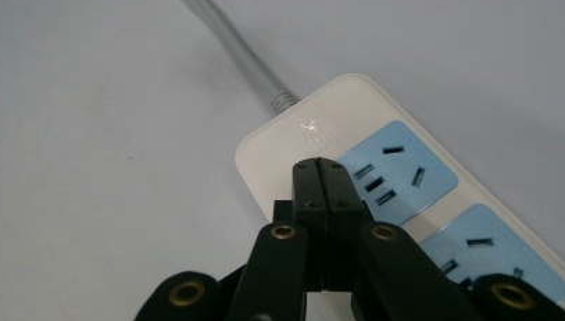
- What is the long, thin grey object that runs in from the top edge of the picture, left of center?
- A power cord
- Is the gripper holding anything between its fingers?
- No, its fingers are closed together with nothing visible between them.
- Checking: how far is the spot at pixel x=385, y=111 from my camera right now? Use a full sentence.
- The spot at pixel x=385, y=111 is at a depth of 12 cm.
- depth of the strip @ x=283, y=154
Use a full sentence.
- The range from the camera to the strip @ x=283, y=154 is 12 cm.
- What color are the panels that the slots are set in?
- Light blue
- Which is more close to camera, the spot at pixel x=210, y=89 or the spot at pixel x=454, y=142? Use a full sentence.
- Measured from the camera, the closer of the spot at pixel x=210, y=89 and the spot at pixel x=454, y=142 is the spot at pixel x=454, y=142.
